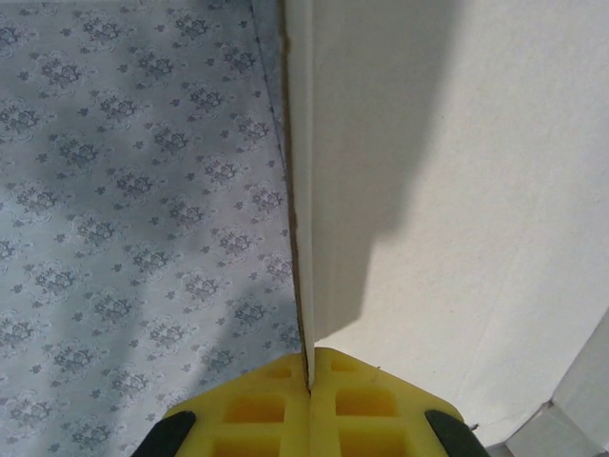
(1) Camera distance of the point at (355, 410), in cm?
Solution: roughly 7.4 cm
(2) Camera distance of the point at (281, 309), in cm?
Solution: roughly 61.7 cm
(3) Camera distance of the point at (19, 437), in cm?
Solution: roughly 51.0 cm
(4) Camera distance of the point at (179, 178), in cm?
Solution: roughly 57.5 cm
